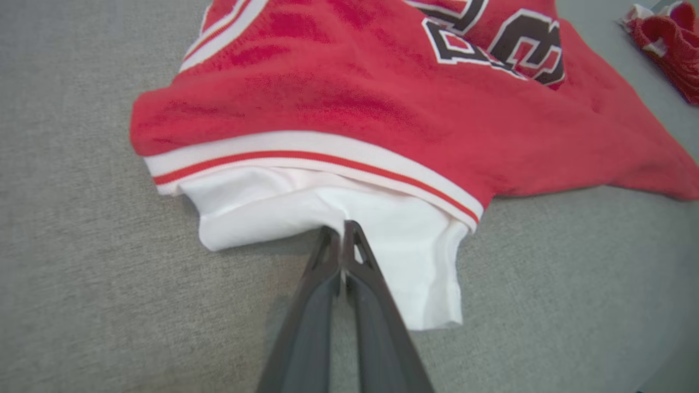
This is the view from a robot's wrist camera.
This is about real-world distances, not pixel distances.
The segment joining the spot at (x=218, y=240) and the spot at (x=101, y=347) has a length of 61mm.
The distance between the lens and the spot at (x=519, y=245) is 162mm.
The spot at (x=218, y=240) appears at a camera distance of 114mm.
